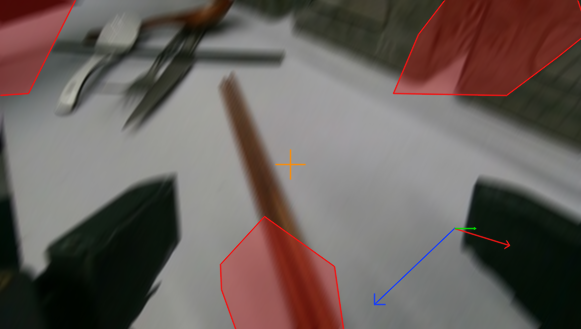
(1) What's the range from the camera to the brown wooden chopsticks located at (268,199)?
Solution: 0.165 m
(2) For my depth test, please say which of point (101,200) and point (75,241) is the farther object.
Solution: point (101,200)
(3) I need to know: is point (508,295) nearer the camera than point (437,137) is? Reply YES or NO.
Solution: YES
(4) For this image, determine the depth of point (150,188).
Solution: 0.079 m
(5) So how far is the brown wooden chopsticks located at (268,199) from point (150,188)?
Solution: 0.091 m
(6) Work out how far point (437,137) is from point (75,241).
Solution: 0.181 m
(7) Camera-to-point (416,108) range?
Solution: 0.197 m
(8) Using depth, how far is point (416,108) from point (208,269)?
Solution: 0.161 m
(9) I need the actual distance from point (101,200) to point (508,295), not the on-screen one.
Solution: 0.215 m
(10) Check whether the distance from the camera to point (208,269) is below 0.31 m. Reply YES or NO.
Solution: YES
